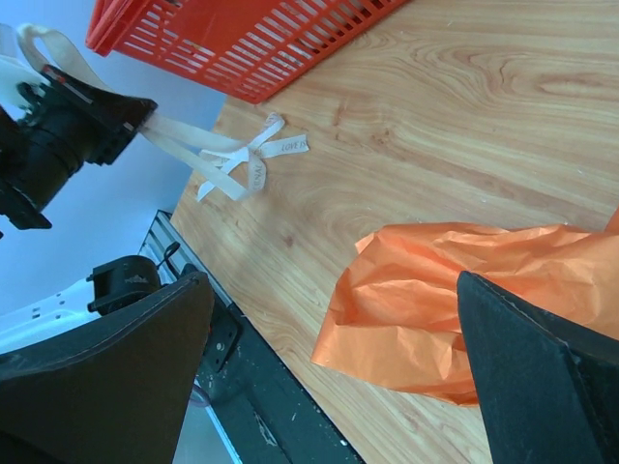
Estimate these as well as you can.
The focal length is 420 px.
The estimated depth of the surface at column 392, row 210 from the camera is 16.3 in.
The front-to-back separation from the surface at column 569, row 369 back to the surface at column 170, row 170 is 29.4 in.
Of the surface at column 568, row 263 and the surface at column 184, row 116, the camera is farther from the surface at column 184, row 116.
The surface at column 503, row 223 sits 12.8 in from the camera.
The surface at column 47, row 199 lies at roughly 15.5 in from the camera.
